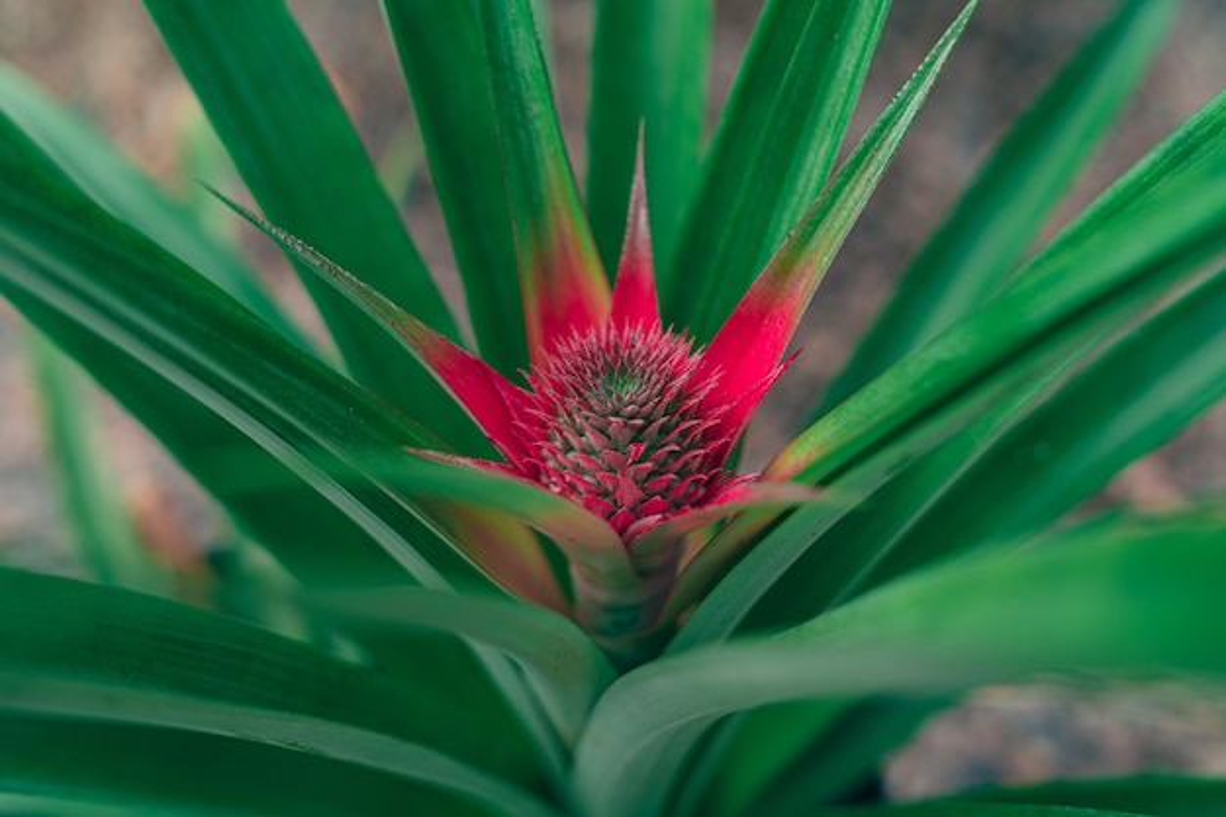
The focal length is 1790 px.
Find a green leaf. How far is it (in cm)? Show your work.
Position in the image: (502, 631)
Edges: (318, 596), (608, 682)
Apparent size = sqrt((608 - 318)^2 + (682 - 596)^2) = 302 px
Actual size ≈ 8.3 cm
Distance from the camera = focal length * actual size / apparent size = 1790 * 8.3 / 302 = 49.2 cm
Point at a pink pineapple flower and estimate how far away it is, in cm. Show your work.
Position in the image: (608, 420)
Edges: (566, 208), (643, 649)
Apparent size = sqrt((643 - 566)^2 + (649 - 208)^2) = 448 px
Actual size ≈ 13.4 cm
Distance from the camera = focal length * actual size / apparent size = 1790 * 13.4 / 448 = 53.5 cm
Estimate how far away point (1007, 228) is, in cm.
69.3
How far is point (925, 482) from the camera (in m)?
0.584
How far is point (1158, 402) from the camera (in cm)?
62.4
